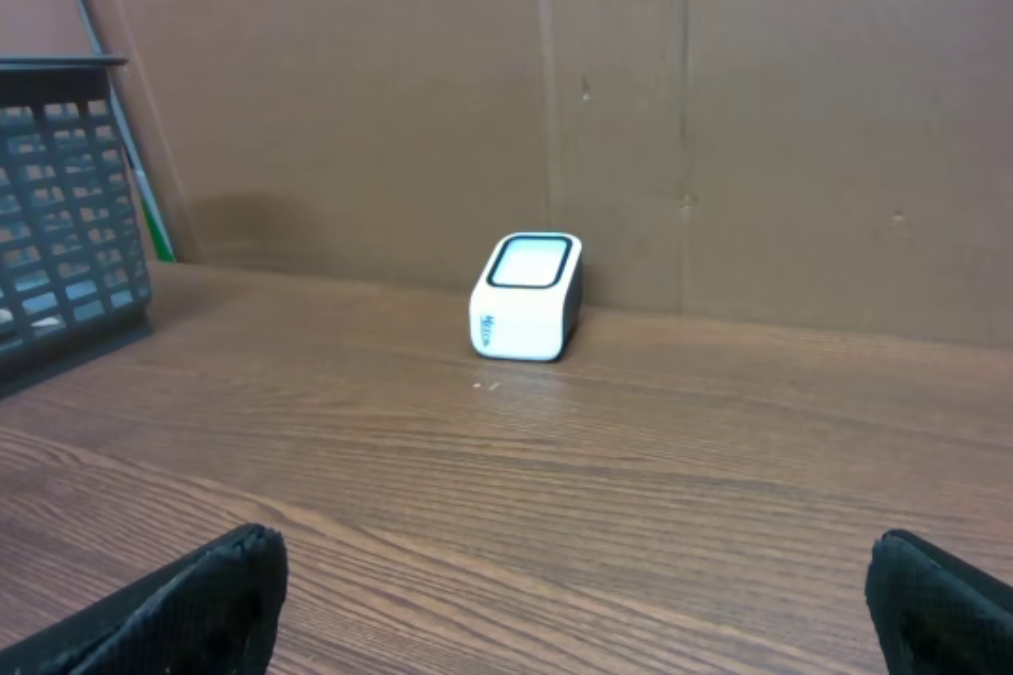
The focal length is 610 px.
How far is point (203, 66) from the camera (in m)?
0.79
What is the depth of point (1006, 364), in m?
0.52
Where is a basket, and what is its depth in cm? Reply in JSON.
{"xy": [66, 269], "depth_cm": 57.5}
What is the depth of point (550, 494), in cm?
39.6
